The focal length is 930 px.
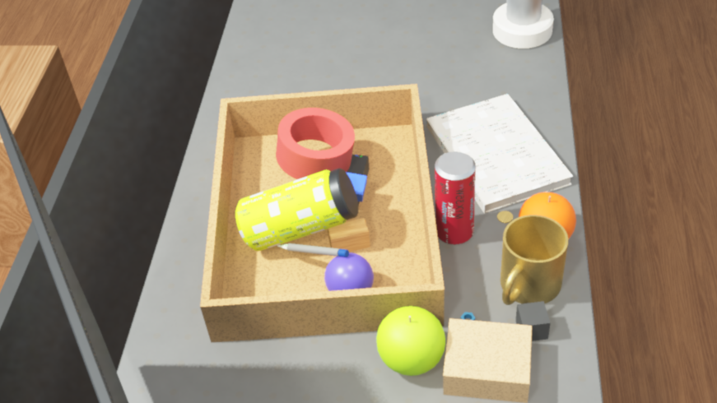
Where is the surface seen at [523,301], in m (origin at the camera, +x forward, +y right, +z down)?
(1.202, 0.214, 0.129)

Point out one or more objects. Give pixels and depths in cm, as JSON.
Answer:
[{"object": "block", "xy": [350, 235], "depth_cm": 126.1}, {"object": "jar", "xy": [296, 209], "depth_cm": 122.5}, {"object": "mug", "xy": [535, 246], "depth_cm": 123.6}, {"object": "can", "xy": [454, 197], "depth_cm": 121.3}]

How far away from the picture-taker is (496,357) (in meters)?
1.103

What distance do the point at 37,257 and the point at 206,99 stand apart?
1.503ft

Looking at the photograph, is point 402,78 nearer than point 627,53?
Yes

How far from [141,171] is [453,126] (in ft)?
1.750

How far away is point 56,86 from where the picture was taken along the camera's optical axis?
2130mm

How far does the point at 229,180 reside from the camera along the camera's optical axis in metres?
1.377

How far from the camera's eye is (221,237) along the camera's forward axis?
1.269 m

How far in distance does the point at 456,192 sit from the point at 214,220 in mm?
323

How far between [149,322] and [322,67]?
567mm

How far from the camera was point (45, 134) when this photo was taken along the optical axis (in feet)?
6.821

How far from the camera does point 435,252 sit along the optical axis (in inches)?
46.40

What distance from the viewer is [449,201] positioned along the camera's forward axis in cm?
121.9

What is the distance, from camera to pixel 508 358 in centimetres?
110.1

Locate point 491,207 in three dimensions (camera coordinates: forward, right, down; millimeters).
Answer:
(1323, 188, 9)

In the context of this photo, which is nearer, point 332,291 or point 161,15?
point 332,291

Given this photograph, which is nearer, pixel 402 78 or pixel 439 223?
pixel 439 223
